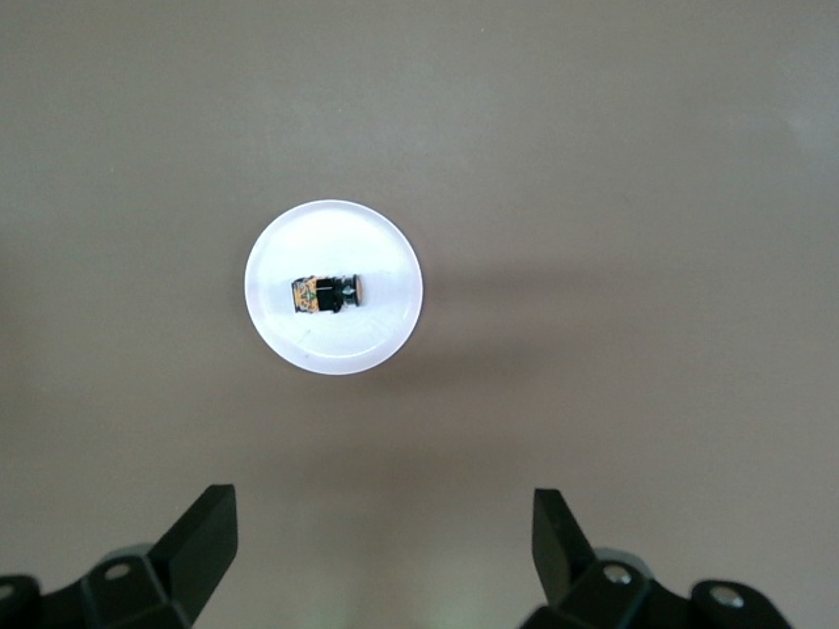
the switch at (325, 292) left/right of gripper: left
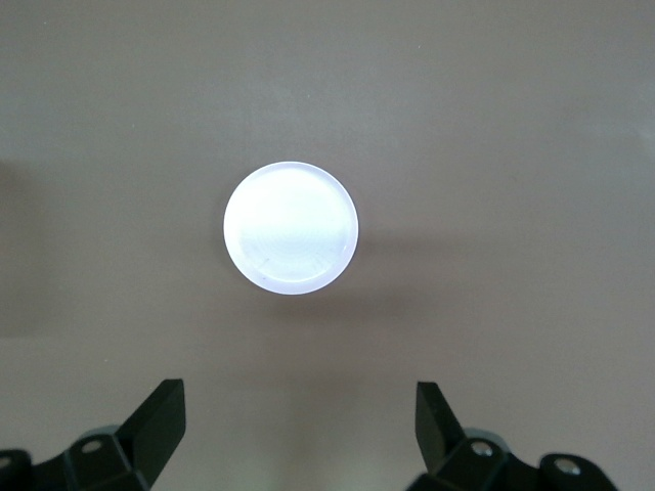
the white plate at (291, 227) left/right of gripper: left
